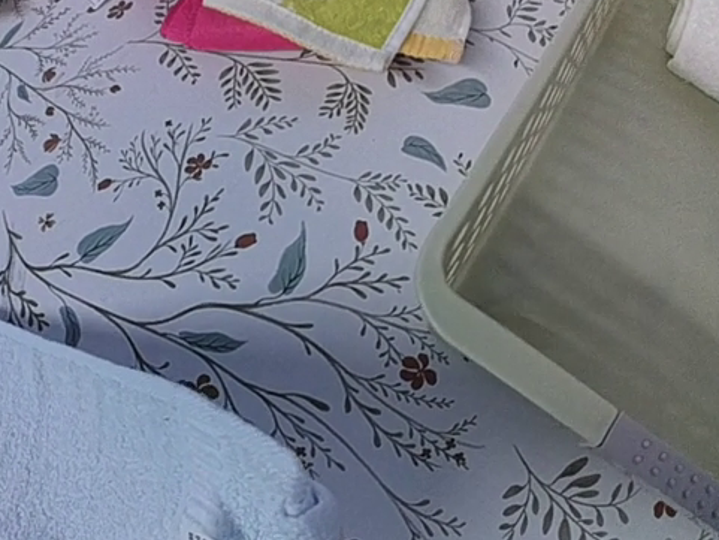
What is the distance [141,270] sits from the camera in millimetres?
217

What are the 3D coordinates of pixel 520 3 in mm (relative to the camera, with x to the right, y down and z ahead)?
(93, -151, 253)

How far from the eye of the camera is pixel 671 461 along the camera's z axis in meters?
0.11

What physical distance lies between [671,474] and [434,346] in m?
0.11

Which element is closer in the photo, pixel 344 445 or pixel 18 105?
pixel 344 445

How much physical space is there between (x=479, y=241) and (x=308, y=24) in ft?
0.41

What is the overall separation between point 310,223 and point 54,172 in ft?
0.48

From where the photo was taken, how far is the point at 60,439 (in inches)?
7.44

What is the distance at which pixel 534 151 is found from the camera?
220mm

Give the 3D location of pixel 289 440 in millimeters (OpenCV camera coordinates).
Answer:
(-27, 68, 193)

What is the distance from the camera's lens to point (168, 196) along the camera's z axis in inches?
8.93

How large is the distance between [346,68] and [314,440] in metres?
0.18

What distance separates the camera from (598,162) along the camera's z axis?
220mm

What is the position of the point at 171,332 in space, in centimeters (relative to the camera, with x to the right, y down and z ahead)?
(-8.1, 2.7, 20.8)

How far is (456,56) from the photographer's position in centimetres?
22.2

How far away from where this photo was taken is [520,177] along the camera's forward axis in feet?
0.71

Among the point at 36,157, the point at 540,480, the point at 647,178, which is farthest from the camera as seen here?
the point at 36,157

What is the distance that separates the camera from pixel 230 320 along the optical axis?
0.21m

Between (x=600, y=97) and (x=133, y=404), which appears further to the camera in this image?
(x=600, y=97)

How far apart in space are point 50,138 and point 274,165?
5.37 inches

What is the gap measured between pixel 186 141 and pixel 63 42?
135 mm

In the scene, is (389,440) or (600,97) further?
(600,97)

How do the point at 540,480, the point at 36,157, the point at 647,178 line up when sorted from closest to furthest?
the point at 540,480 → the point at 647,178 → the point at 36,157
